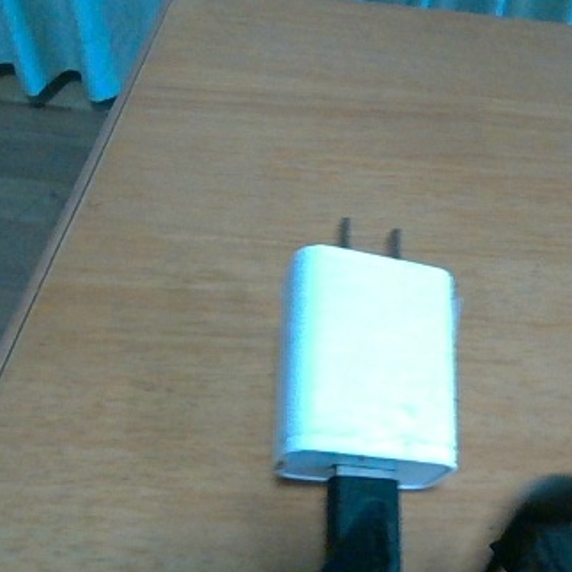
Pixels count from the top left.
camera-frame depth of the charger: 157 millimeters
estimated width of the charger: 41 millimeters
